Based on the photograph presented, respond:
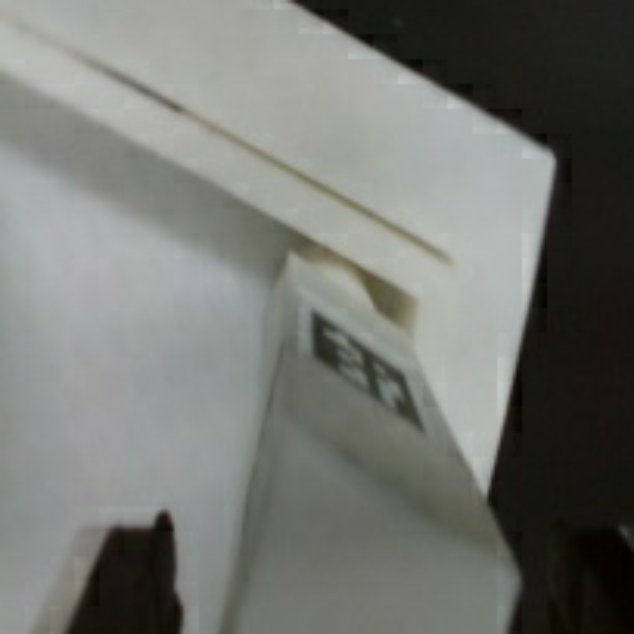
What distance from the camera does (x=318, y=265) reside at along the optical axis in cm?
12.9

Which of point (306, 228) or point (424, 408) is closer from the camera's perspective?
point (424, 408)

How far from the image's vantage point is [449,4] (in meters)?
0.141

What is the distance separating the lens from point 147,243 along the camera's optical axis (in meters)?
0.145

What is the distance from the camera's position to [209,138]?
11.6 cm

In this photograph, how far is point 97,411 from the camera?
0.151m

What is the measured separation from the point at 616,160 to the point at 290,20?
105 mm

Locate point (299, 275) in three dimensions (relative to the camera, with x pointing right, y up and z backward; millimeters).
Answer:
(-4, 6, -114)

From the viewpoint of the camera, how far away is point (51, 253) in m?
0.144

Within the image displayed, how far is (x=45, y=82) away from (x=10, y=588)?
3.75 inches

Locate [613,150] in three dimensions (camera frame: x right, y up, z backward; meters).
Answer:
(0.091, 0.029, -0.148)

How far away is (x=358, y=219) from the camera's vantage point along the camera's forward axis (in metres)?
0.120

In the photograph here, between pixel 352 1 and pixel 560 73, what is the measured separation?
0.063m

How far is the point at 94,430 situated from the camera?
0.497 feet

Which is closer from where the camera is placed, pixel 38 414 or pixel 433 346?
pixel 433 346

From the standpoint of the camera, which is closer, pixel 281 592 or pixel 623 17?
pixel 281 592

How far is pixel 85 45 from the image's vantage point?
113mm

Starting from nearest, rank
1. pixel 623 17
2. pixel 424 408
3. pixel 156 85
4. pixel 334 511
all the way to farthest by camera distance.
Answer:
1. pixel 334 511
2. pixel 424 408
3. pixel 156 85
4. pixel 623 17

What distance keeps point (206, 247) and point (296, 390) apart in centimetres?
8.5

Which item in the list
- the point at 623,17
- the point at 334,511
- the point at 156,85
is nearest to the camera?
the point at 334,511

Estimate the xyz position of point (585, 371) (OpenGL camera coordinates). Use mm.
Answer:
(87, -10, -157)

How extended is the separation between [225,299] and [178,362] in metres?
0.018

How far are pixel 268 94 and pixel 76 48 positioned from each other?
0.044 metres
